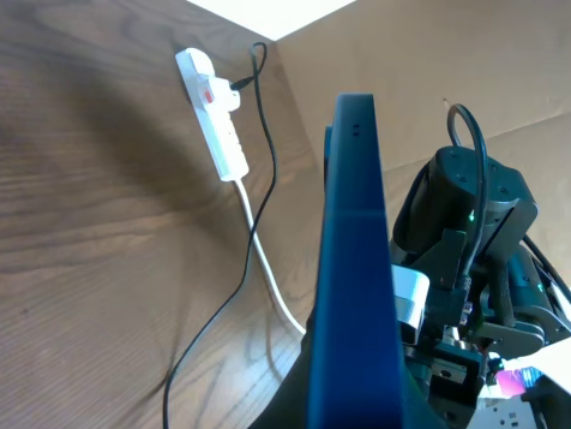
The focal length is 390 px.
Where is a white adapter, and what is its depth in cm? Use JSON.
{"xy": [215, 100], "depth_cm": 57.5}
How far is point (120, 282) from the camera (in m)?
0.394
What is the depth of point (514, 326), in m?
0.261
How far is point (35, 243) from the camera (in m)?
0.326
